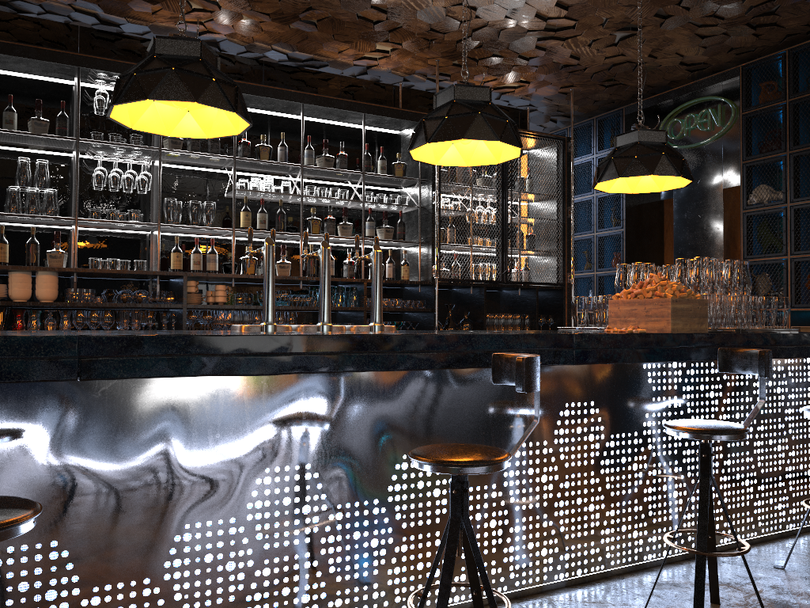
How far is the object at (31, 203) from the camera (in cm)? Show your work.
Edge pixels: (33, 188), (31, 215)
True size ≈ 19.6 cm
Apparent size = sqrt((33 - 31)^2 + (215 - 188)^2) = 27 px
Focal length ≈ 700 px
Depth = focal length * true size / apparent size = 700 * 19.6 / 27 = 508.1 cm
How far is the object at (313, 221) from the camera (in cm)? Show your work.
Edge pixels: (314, 207), (314, 235)
True size ≈ 24.0 cm
Apparent size = 235 - 207 = 28 px
Depth = focal length * true size / apparent size = 700 * 24.0 / 28 = 600.0 cm
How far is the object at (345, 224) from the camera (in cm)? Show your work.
Edge pixels: (346, 208), (344, 237)
True size ≈ 25.8 cm
Apparent size = sqrt((346 - 344)^2 + (237 - 208)^2) = 29 px
Depth = focal length * true size / apparent size = 700 * 25.8 / 29 = 622.8 cm
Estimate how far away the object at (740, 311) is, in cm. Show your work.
Edge pixels: (741, 295), (741, 329)
True size ≈ 19.5 cm
Apparent size = 329 - 295 = 34 px
Depth = focal length * true size / apparent size = 700 * 19.5 / 34 = 401.5 cm
